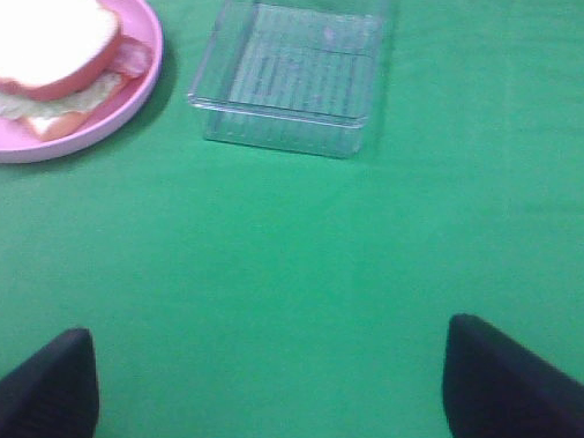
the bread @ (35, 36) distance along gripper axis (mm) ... 368
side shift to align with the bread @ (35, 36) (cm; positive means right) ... -16.7
